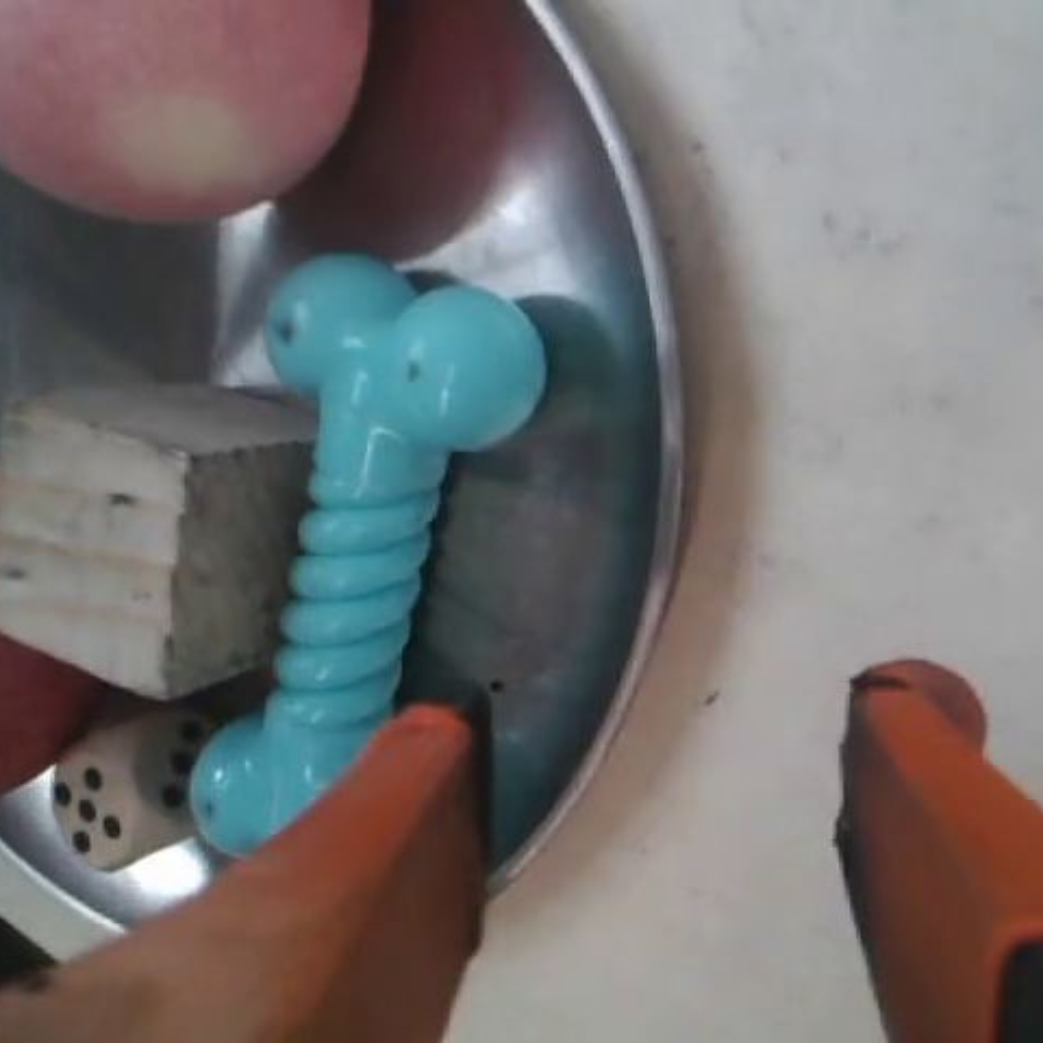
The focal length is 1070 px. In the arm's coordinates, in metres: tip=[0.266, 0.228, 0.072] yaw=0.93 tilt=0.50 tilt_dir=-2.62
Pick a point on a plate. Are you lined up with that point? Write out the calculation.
Plate: pixel (479, 168)
Going straight down, the gripper lands at: (869, 598)
Offset right in the picture ≈ -0.080 m
Offset up in the picture ≈ 0.076 m
Picture right, in the arm's axes = (cos(yaw), sin(yaw)) = (cos(0.93), sin(0.93)) = (0.598, 0.802)
Picture up, in the arm's axes = (-sin(yaw), cos(yaw)) = (-0.802, 0.598)
Move = offset right × picture right + offset up × picture up = -0.080 × (0.598, 0.802) + 0.076 × (-0.802, 0.598) = (-0.109, -0.019) m
Goal = tip + move = (0.266, 0.228) + (-0.109, -0.019) = (0.157, 0.209) m
Length of the move = √((-0.109)² + (-0.019)²) = 0.111 m
Lined up (within 0.02 m)? 0.111 ≥ 0.02, so no
